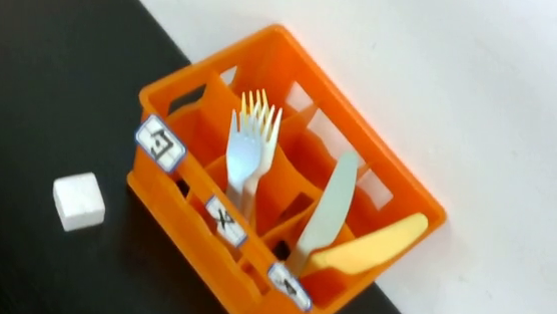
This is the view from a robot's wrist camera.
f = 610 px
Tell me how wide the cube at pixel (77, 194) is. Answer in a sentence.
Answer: Measured across, the cube at pixel (77, 194) comes to 3.7 centimeters.
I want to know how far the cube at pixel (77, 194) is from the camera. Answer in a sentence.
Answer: In camera coordinates, the cube at pixel (77, 194) has a depth of 48.8 centimeters.
